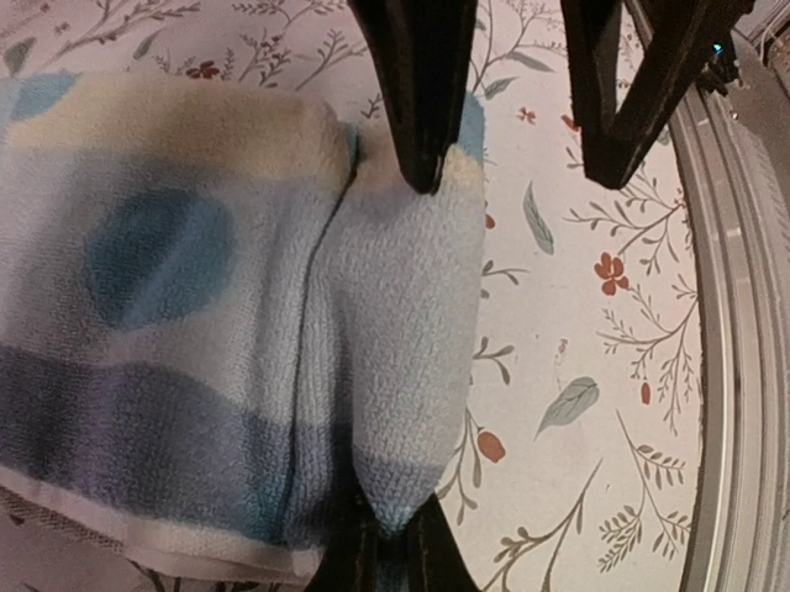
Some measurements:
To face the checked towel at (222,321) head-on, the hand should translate 42 mm left and 38 mm up.
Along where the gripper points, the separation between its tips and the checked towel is 23 mm.
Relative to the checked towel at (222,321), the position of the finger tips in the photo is lower.
